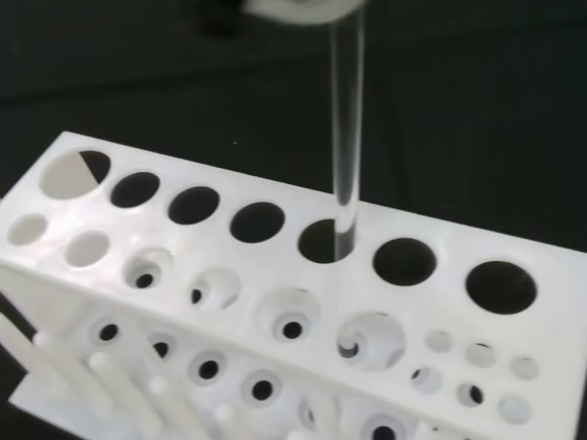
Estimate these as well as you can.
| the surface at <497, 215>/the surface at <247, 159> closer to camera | the surface at <497, 215> |
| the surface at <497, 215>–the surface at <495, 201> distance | 1.0 centimetres |
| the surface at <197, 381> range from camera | 28.6 centimetres |
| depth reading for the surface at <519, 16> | 43.2 centimetres |
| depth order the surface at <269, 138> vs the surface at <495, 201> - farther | the surface at <269, 138> |
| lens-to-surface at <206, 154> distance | 39.1 centimetres |
